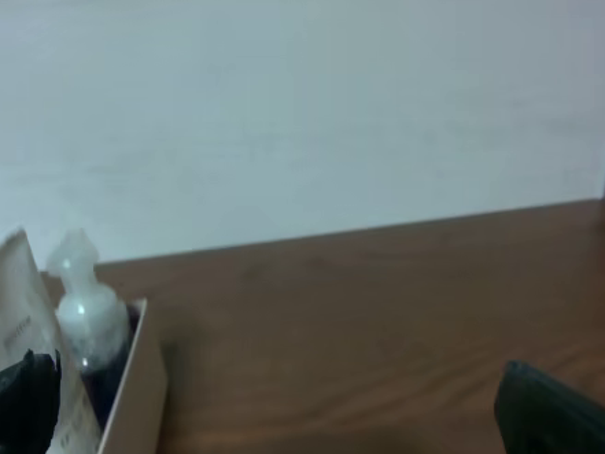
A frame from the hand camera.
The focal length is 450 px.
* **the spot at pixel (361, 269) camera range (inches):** 22.4
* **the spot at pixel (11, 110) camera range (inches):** 21.0
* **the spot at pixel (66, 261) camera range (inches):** 11.5
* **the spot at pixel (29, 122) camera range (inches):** 21.3
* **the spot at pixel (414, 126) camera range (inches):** 24.0
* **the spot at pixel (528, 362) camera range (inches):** 16.0
